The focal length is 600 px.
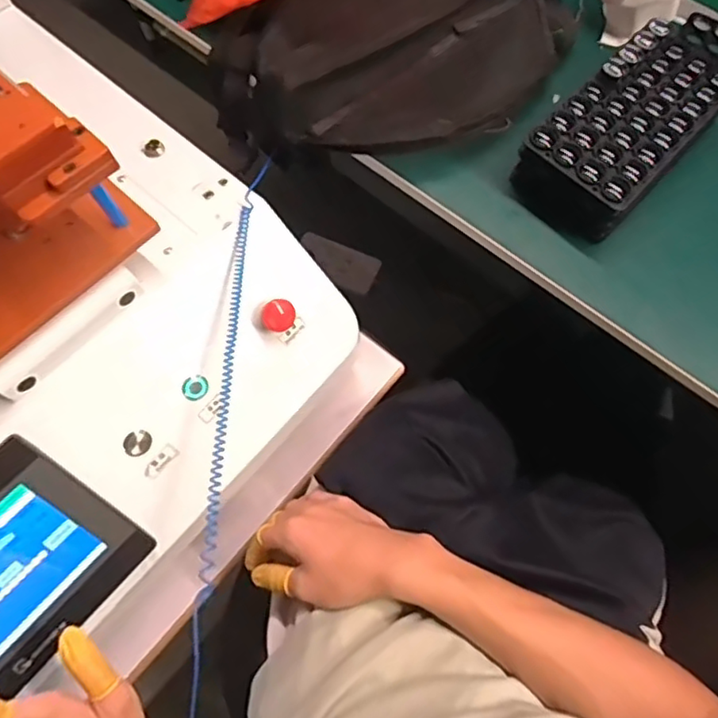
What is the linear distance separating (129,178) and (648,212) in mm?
457

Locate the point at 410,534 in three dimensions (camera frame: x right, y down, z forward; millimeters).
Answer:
(44, 137, 512)

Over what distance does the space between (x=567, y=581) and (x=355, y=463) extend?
210 millimetres

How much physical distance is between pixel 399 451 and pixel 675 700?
0.276 meters

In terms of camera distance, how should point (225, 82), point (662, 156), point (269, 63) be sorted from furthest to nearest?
point (225, 82) → point (269, 63) → point (662, 156)

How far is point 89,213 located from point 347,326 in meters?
0.244

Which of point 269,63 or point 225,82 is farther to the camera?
point 225,82

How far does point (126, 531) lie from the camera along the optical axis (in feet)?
1.746

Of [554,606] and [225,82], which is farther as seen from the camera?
[225,82]

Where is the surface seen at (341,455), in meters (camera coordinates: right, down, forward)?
(-0.013, 0.083, 0.572)

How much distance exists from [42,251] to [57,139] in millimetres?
120

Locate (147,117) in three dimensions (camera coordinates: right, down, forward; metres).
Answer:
(-0.200, -0.232, 0.562)

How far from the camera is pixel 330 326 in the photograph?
58.3 centimetres

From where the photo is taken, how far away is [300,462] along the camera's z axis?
70.1 centimetres

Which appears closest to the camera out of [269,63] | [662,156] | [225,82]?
[662,156]

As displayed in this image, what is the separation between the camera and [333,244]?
127.4 cm

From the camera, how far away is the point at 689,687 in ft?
1.485

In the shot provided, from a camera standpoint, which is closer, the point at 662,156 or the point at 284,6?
the point at 662,156

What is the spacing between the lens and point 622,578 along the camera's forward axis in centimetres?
56.9

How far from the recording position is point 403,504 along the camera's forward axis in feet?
1.814

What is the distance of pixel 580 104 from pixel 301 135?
0.804 feet

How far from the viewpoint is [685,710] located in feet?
1.431

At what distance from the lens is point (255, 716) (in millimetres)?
504
